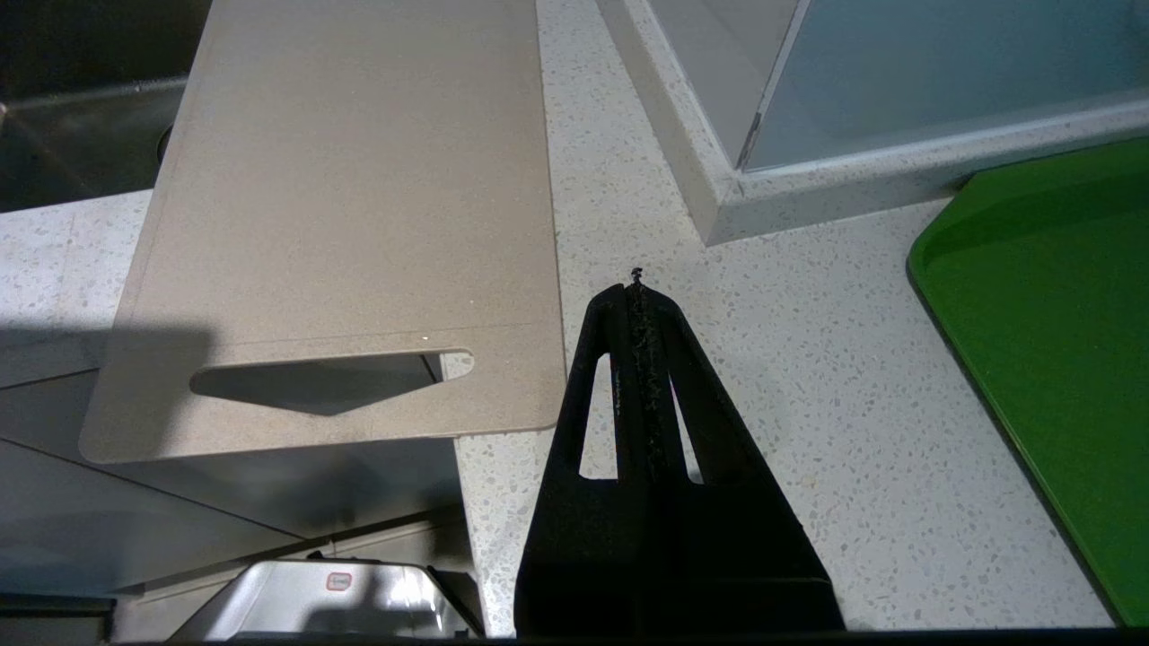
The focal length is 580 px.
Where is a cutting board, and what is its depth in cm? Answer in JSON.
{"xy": [358, 196], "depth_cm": 38.2}
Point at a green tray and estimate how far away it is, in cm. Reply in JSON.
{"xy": [1059, 341], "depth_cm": 33.0}
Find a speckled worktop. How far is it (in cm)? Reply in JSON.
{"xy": [807, 404], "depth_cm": 31.6}
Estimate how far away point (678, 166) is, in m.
0.376
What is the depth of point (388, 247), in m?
0.365
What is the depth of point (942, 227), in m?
0.342
